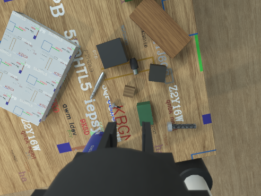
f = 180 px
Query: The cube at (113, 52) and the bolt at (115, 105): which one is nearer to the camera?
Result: The cube is in front.
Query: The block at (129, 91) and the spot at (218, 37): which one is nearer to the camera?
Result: The block at (129, 91) is in front.
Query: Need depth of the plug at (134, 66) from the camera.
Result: Around 0.385 metres.
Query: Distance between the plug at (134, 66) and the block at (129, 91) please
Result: Looks like 0.057 metres.
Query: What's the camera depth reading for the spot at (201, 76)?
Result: Estimated at 0.398 metres.
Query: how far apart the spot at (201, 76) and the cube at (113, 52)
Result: Around 0.200 metres.
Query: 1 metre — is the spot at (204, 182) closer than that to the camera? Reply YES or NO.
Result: YES.
